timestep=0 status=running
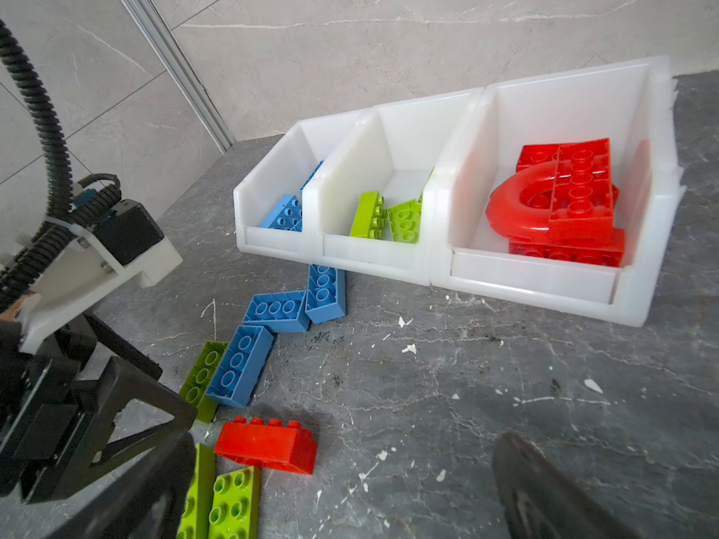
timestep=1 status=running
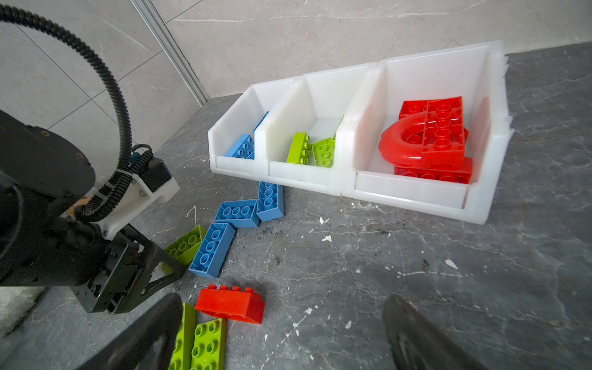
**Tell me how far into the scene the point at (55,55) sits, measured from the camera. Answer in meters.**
0.503 metres

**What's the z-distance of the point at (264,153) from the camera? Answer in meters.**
0.289 metres

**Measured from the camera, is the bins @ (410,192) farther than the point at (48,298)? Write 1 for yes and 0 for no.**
0

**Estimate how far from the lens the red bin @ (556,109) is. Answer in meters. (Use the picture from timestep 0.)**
0.269 metres

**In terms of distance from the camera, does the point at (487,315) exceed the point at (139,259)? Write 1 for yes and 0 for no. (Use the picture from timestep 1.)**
0

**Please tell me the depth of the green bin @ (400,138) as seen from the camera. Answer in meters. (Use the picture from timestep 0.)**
0.358 metres

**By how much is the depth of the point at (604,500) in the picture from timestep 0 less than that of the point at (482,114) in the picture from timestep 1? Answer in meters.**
0.037 metres

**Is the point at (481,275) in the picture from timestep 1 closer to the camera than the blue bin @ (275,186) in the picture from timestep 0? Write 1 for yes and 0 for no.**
1

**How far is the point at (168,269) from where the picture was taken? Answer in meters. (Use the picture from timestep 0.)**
0.202 metres

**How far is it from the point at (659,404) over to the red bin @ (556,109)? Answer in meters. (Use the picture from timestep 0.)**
0.217 metres

